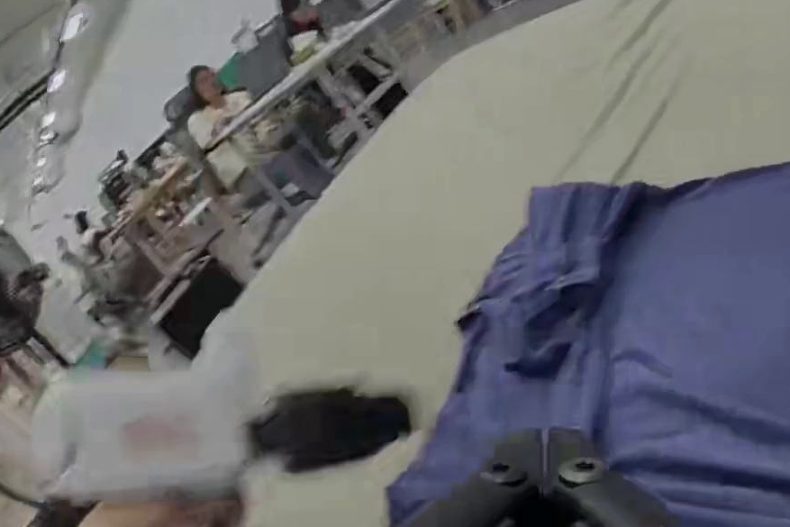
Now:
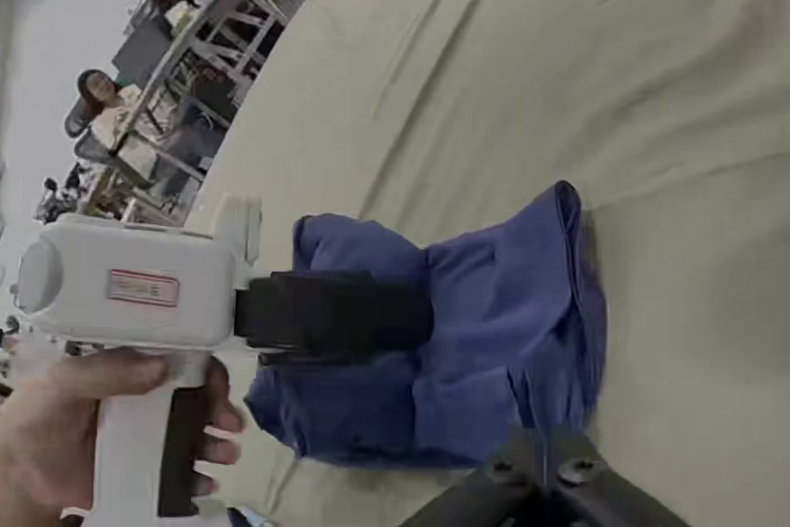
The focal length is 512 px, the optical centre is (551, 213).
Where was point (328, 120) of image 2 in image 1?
[475, 197]
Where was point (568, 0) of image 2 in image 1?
[744, 153]
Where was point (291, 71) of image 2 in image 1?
[424, 136]
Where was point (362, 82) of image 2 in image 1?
[517, 172]
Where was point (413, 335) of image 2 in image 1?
moved
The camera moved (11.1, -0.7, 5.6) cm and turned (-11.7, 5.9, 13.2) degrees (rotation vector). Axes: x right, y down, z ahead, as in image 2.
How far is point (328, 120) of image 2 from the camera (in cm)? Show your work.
Same point in image 1: (475, 197)
Lens distortion: too large to triangulate
Depth by eye ≈ 70.1 cm
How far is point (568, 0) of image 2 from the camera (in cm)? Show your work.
Same point in image 1: (744, 153)
Lens distortion: too large to triangulate
Depth by eye ≈ 48.4 cm
